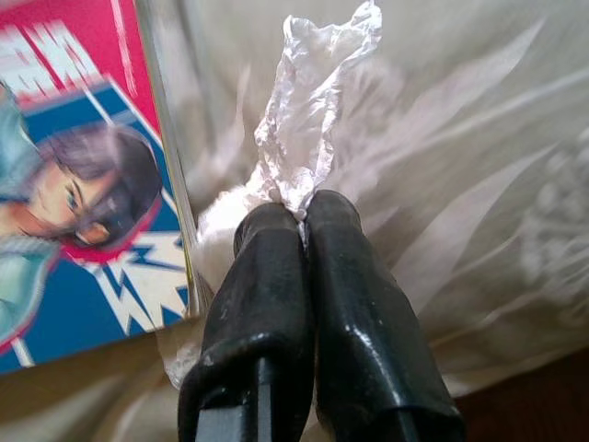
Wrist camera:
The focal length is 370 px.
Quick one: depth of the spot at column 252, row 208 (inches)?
Roughly 4.6 in.
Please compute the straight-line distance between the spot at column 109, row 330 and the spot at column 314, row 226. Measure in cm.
Roughly 8.3 cm.
